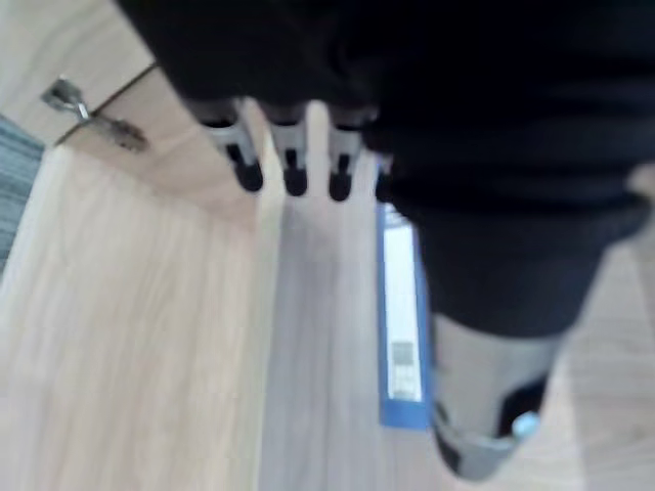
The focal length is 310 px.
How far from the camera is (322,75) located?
6.0 centimetres

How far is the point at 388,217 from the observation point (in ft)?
0.890

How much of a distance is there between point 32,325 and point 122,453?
203 millimetres

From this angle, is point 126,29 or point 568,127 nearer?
point 568,127

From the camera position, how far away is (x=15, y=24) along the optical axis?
249 mm

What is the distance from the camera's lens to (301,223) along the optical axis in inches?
6.79

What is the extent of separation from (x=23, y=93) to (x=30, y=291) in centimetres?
21.7

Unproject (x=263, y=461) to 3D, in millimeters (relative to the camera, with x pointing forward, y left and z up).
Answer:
(127, 29, -85)

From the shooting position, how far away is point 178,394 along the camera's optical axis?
488 mm

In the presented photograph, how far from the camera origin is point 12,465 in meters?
0.319

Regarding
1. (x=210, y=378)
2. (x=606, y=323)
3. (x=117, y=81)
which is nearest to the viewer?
(x=117, y=81)

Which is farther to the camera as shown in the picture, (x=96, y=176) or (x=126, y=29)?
(x=96, y=176)

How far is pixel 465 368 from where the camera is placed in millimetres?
73

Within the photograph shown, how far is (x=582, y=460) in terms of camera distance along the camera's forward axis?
319mm

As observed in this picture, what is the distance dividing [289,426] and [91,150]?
45.2 cm

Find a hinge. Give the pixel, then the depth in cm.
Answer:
[86,114], 33.5 cm

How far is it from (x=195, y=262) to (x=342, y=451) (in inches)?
17.85

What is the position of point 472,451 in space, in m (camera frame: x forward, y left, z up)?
(0.089, -0.040, -0.057)
